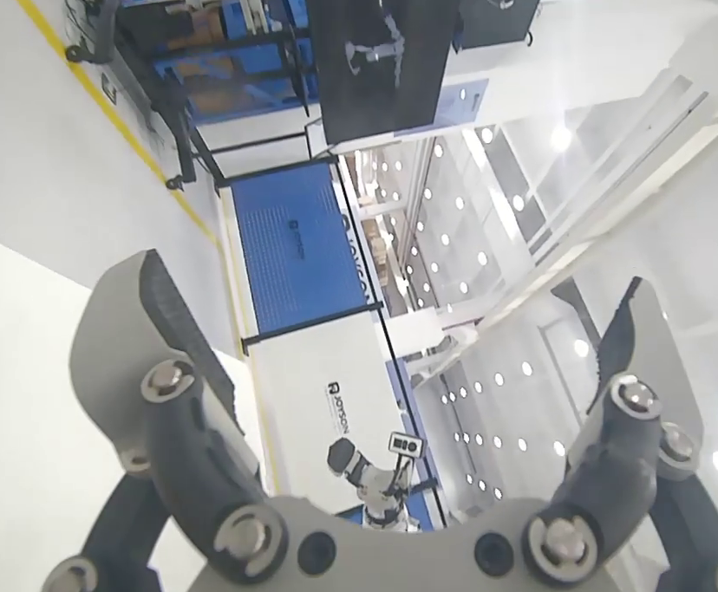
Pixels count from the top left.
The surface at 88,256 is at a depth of 157 cm.
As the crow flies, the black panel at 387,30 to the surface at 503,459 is 754 cm.
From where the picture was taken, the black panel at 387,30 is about 211 cm away.
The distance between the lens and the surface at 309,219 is 369 cm.
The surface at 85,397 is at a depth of 8 cm.
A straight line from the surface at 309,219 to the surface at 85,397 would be 369 cm long.
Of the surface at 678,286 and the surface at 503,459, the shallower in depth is the surface at 678,286.
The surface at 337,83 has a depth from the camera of 244 cm.
